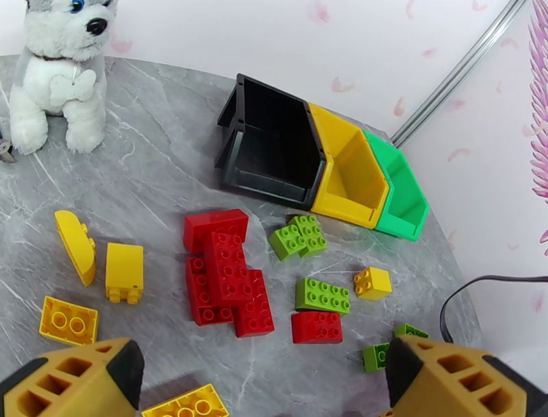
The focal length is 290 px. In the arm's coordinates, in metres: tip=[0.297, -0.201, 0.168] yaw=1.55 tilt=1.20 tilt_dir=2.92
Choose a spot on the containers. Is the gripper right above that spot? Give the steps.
Containers: pixel (342, 172)
Spot straight below the gripper: (177, 380)
Error right in the picture ≈ 0.228 m
Error up in the picture ≈ 0.345 m
Picture right, in the arm's axes = (cos(yaw), sin(yaw)) = (cos(1.55), sin(1.55)) = (0.021, 1.000)
Picture up, in the arm's axes = (-sin(yaw), cos(yaw)) = (-1.000, 0.021)
Move = error right · picture right + error up · picture up = 0.228 · (0.021, 1.000) + 0.345 · (-1.000, 0.021) = (-0.340, 0.235) m
New position = tip + move = (0.297, -0.201) + (-0.340, 0.235) = (-0.043, 0.034) m
Length of the move = √((-0.340)² + 0.235²) = 0.413 m
Lined up (within 0.02 m)? 0.413 ≥ 0.02, so no
